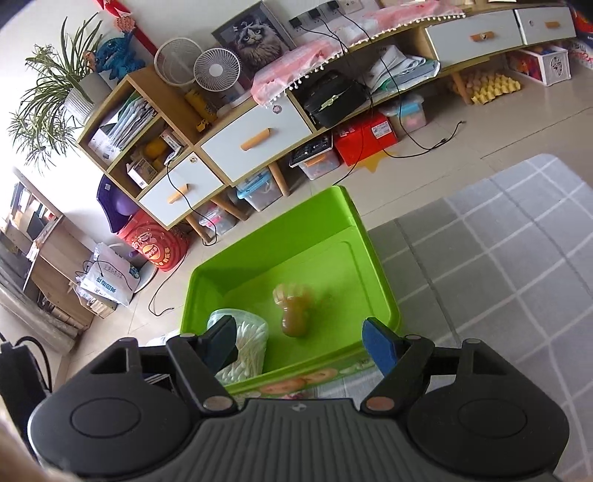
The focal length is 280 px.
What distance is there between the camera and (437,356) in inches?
3.08

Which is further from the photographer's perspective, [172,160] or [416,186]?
[172,160]

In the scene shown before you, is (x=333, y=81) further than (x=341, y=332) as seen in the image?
Yes

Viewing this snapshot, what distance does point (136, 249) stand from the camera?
129.7cm

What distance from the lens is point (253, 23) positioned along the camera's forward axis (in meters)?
0.792

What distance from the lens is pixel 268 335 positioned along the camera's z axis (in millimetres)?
304

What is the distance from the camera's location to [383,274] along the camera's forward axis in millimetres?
211

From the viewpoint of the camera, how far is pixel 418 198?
0.746 meters

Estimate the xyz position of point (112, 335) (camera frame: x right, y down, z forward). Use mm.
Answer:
(-1183, 493, 1414)

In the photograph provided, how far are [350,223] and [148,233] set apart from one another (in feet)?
3.883

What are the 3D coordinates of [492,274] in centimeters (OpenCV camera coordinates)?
(18.3, 1.6, 21.4)

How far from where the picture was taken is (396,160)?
0.891 m

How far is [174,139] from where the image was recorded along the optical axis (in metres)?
0.997

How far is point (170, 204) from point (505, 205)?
3.734 ft

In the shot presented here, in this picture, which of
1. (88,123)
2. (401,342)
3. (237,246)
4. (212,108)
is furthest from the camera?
(212,108)

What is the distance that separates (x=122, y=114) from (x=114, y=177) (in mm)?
293

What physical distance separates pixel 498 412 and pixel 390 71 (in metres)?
1.012

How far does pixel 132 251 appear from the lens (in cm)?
128.1

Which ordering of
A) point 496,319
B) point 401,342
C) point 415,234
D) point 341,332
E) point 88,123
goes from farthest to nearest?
point 88,123, point 415,234, point 341,332, point 496,319, point 401,342

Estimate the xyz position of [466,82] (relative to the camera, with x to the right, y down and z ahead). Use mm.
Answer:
(712, -739, 831)

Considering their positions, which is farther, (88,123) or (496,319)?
(88,123)

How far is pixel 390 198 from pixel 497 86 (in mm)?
783

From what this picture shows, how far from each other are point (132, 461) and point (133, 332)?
5.039ft
